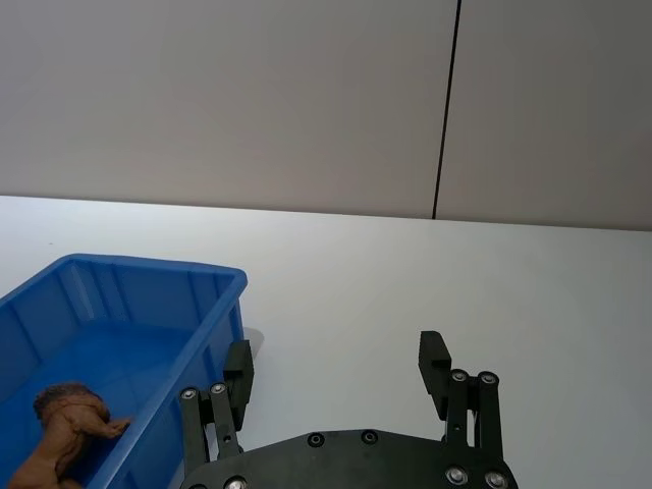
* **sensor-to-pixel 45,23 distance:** 19.9 inches.
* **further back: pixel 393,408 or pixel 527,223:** Pixel 527,223.
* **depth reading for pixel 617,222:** 21.1 inches.
